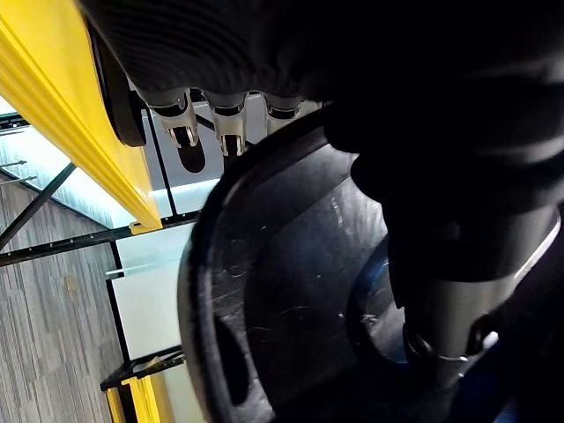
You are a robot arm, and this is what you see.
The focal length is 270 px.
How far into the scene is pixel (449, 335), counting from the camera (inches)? Approx. 3.0 inches.
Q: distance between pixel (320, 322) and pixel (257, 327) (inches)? Approx. 1.0 inches.
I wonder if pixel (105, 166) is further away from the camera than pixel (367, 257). Yep.
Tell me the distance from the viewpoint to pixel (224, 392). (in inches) Approx. 3.3 inches.
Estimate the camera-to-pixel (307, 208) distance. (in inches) Approx. 4.0 inches.
